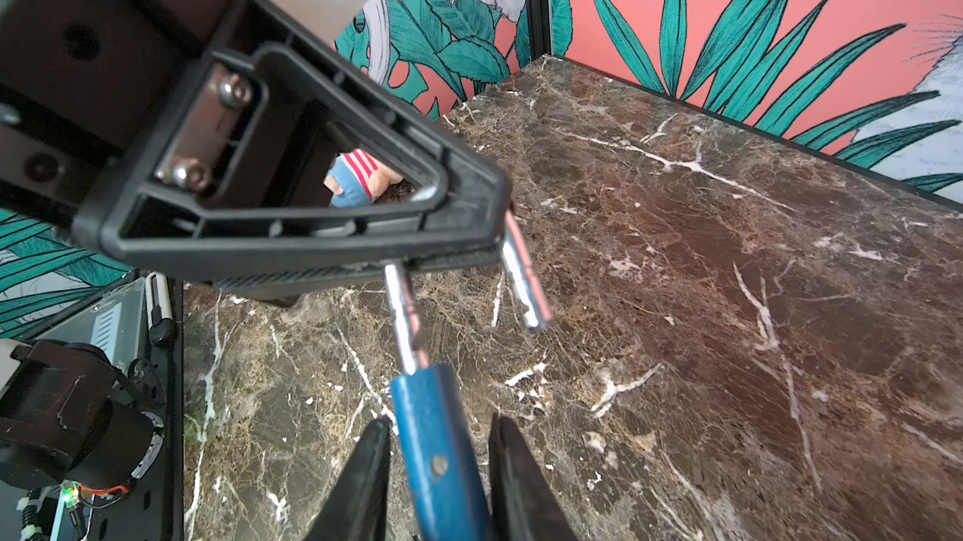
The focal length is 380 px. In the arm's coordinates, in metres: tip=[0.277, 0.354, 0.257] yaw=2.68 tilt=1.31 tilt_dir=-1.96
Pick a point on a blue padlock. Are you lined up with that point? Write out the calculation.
Blue padlock: at (441, 455)
Going straight down, the gripper lands at: (431, 438)
Error right in the image ≈ 0.006 m
Error up in the image ≈ -0.010 m
Image right, in the arm's axes = (cos(yaw), sin(yaw)) = (cos(2.68), sin(2.68)) = (-0.895, 0.445)
Image up, in the arm's axes = (-sin(yaw), cos(yaw)) = (-0.445, -0.895)
Move = error right * image right + error up * image up = 0.006 * (-0.895, 0.445) + (-0.010) * (-0.445, -0.895) = (-0.001, 0.012) m
Target = tip + move = (0.277, 0.354) + (-0.001, 0.012) = (0.276, 0.366) m
Distance to move = sqrt((-0.001)^2 + 0.012^2) = 0.012 m
Lined up (within 0.02 m)? 0.012 < 0.02, so yes
